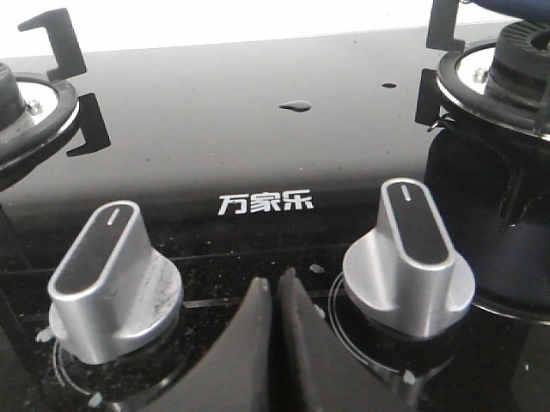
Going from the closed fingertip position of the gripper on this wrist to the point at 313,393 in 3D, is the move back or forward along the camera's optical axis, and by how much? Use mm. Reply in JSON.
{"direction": "back", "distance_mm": 52}

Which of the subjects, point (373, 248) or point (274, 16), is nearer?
point (373, 248)

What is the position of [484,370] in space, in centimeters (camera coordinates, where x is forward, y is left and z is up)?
(13.6, -6.6, -5.8)

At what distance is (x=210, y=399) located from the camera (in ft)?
0.203

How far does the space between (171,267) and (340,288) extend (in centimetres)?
6.5

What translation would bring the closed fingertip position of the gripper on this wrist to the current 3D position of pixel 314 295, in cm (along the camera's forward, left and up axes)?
(4.7, -1.5, -0.8)

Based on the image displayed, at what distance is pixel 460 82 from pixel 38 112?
29.5 centimetres

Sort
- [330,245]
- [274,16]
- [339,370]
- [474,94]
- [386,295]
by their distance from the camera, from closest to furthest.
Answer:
[339,370], [386,295], [330,245], [474,94], [274,16]

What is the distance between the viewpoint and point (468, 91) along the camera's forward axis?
0.936 feet

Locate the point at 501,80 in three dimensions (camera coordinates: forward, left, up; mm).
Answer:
(278, -147, 71)

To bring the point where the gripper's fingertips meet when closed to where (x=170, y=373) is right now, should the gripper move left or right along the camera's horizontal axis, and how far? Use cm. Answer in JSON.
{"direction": "left", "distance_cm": 3.4}

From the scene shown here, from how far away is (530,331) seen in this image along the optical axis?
0.147 metres

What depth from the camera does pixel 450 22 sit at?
329mm

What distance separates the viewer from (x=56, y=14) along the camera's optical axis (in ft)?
1.034

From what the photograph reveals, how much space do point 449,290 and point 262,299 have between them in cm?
6.8

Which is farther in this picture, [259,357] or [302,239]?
[302,239]

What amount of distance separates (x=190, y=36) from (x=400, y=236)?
0.457 m

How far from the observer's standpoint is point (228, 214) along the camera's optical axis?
8.18 inches

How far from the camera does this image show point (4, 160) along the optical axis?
0.832ft

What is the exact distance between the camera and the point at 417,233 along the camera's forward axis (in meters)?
0.129

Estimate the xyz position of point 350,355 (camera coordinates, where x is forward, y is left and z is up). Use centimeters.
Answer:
(7.7, -1.4, -3.0)

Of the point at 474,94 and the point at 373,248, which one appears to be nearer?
the point at 373,248

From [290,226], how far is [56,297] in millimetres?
106

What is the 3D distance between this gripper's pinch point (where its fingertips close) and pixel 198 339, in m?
0.048

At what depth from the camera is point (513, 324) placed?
149 millimetres

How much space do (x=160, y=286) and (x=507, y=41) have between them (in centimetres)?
26.3

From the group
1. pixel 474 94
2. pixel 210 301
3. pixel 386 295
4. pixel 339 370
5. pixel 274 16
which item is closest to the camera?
pixel 339 370
